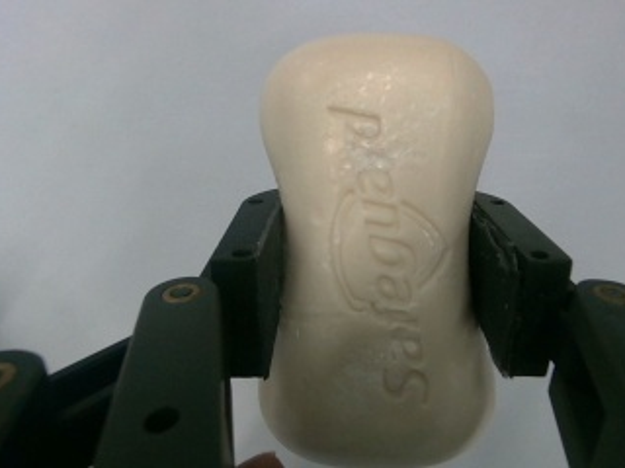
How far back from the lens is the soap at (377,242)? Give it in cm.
Depth: 7.1 centimetres.

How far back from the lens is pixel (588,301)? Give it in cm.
Depth: 6.4 centimetres.

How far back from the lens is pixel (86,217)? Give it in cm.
Depth: 17.9 centimetres.

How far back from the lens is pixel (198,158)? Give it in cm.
Depth: 17.7 centimetres.

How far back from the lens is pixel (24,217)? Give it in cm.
Depth: 18.1 centimetres.

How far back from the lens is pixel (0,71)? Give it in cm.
Depth: 18.8 centimetres.

